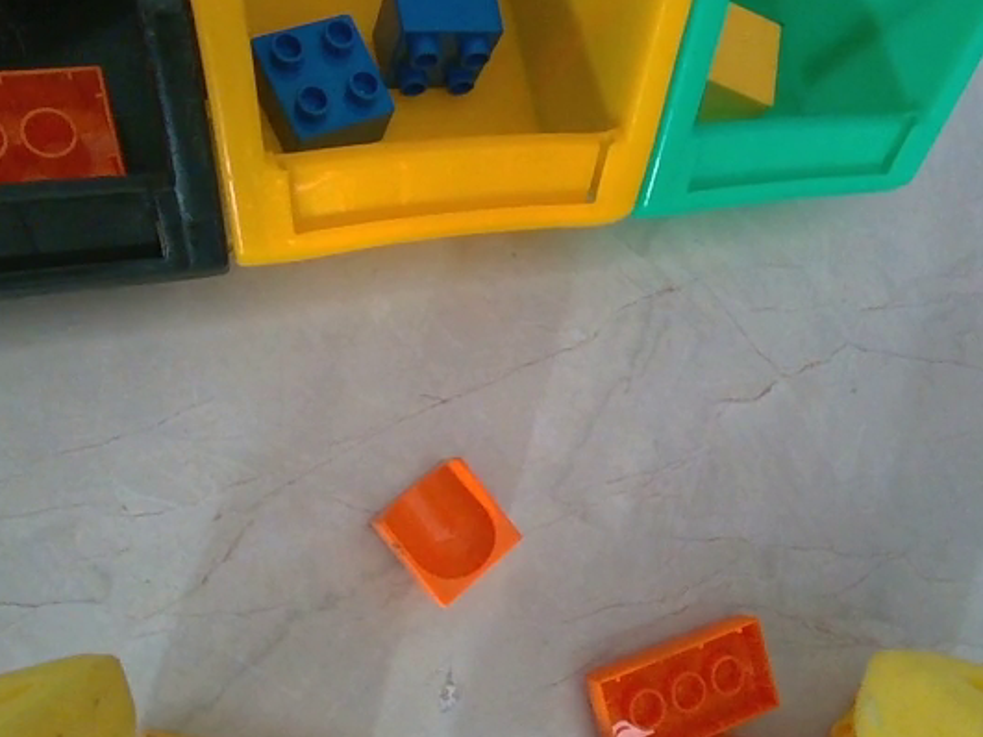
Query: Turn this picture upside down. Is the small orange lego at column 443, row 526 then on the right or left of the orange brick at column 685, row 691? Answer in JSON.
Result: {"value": "right"}
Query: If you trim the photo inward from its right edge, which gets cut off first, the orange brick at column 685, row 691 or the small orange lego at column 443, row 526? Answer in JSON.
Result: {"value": "the orange brick"}
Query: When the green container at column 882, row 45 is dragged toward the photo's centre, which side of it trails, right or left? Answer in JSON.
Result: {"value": "right"}
